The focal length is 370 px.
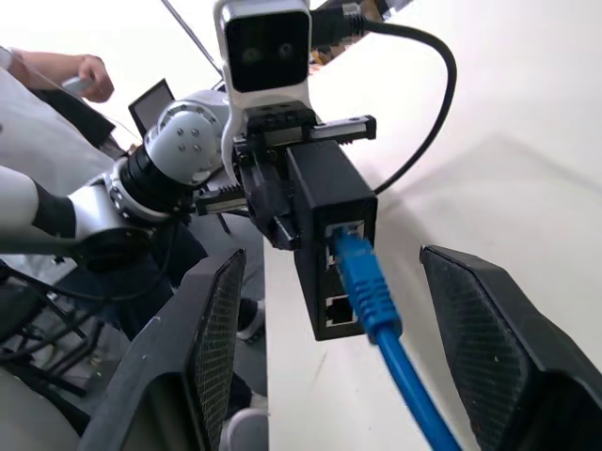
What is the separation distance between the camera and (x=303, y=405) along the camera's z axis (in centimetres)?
22.9

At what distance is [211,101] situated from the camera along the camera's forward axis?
10.58 inches

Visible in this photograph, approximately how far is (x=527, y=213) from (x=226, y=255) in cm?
20.2

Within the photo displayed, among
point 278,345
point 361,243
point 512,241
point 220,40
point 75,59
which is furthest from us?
point 75,59

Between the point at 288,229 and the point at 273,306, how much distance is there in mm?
174

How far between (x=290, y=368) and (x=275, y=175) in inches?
5.91

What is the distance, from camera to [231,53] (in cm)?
17.6

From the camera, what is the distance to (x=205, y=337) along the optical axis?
2.58 inches

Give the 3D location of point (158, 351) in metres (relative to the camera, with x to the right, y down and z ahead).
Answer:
(-0.023, 0.021, 0.061)

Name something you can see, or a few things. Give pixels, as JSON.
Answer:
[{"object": "blue cable", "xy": [376, 311]}]

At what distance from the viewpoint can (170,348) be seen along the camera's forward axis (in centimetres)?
6.2

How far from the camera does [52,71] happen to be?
87.2 centimetres

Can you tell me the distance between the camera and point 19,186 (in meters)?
0.28

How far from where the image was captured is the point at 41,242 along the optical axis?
0.29m

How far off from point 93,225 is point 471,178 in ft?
0.99

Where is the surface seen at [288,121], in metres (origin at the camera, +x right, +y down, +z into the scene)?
(-0.004, -0.052, 0.186)

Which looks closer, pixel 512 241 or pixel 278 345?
pixel 512 241

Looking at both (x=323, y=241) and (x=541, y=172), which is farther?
(x=541, y=172)
